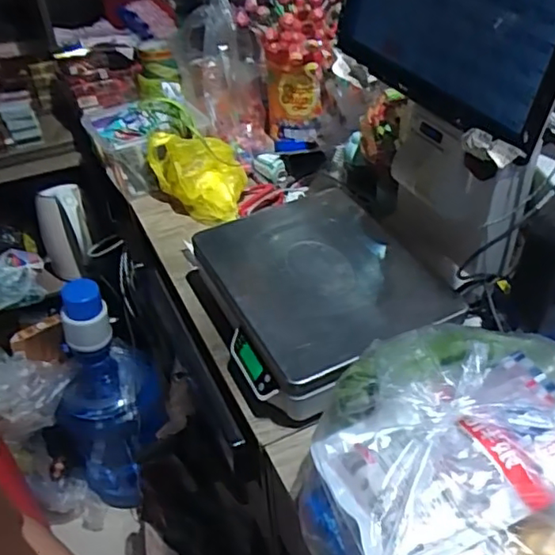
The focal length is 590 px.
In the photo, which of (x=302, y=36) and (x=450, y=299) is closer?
(x=450, y=299)

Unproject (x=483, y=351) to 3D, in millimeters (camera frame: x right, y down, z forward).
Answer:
(198, 72, 557)

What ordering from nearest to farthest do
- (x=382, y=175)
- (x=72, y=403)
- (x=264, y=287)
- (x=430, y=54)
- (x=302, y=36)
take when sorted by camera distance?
(x=430, y=54) < (x=264, y=287) < (x=382, y=175) < (x=302, y=36) < (x=72, y=403)

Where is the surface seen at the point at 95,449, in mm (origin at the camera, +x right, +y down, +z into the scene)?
(-444, 421, 1468)

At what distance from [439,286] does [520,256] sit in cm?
12.3

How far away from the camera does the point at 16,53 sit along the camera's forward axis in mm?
1569

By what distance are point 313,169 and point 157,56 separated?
532mm

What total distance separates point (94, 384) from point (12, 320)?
312mm

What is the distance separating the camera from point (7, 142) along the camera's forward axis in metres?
1.316

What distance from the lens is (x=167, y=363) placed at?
132.2 cm

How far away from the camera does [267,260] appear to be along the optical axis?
851 mm

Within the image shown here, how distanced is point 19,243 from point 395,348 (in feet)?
4.073

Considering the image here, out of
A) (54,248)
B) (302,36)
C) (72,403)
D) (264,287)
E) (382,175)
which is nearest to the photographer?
(264,287)

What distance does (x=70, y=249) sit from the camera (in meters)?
1.522

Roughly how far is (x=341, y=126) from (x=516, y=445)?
0.772m

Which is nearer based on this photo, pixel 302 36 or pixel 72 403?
pixel 302 36

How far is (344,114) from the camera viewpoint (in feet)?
3.877

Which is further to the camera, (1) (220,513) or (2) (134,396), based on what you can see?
(2) (134,396)

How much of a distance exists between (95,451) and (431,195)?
1.089 metres

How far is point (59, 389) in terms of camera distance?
139.3cm

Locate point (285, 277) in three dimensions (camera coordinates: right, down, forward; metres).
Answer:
(0.012, 0.001, 0.813)

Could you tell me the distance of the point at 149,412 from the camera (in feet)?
4.565

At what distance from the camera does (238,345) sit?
0.778m
